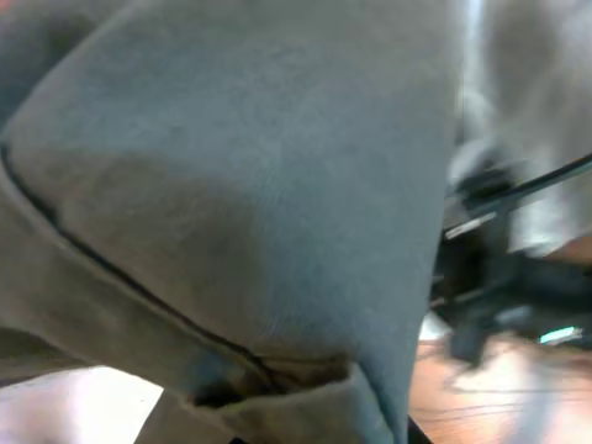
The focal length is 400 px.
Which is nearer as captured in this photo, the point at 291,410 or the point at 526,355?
the point at 291,410

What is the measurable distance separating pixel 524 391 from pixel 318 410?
0.53 meters

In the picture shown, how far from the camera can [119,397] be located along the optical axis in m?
0.28

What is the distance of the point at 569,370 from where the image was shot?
49.9cm

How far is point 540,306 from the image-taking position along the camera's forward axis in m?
0.22

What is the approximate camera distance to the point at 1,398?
25.3 cm

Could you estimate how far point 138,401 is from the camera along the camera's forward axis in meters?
0.29

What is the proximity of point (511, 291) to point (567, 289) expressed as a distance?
0.03 metres

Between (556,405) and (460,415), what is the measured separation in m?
0.19

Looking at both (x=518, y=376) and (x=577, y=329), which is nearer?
(x=577, y=329)

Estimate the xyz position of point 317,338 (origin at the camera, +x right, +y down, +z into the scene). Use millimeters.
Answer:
(4, 22, 75)

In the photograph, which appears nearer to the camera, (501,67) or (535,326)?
(535,326)

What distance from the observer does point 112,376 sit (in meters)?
0.28

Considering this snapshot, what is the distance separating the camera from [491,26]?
1.015ft

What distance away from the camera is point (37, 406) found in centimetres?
26.2

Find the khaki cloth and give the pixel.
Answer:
(239, 185)

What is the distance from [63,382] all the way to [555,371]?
53.7 cm

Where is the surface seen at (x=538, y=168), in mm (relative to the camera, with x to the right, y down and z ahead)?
(236, -52, 370)
